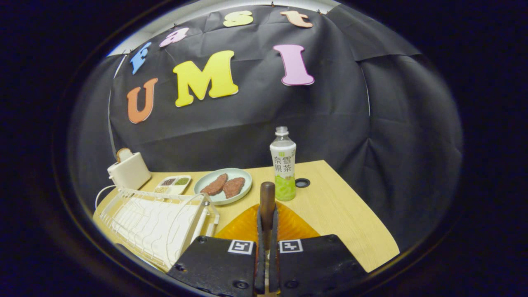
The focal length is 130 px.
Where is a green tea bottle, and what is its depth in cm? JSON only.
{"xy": [283, 165], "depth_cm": 29.2}
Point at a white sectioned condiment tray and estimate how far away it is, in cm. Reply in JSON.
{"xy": [173, 184], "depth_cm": 42.7}
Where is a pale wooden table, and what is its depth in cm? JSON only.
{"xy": [338, 210], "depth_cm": 26.6}
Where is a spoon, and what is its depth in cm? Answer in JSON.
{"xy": [267, 200], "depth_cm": 11.2}
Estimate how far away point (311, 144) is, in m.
0.641
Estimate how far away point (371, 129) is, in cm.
58.4
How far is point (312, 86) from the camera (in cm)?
54.4
